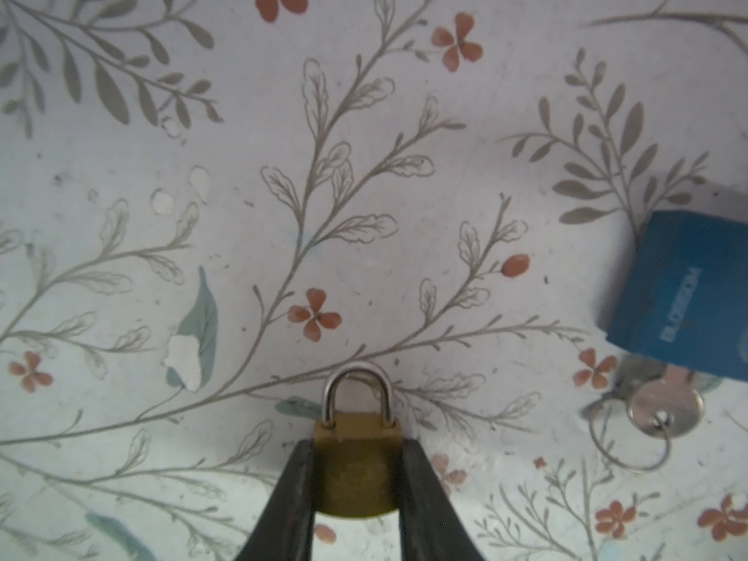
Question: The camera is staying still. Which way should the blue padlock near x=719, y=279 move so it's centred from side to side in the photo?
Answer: left

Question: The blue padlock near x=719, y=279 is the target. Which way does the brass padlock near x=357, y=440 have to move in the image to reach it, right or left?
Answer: right

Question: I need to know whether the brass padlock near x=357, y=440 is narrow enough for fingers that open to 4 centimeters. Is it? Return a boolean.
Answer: true

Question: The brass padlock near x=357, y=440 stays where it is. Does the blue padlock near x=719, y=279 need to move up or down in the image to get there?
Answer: down

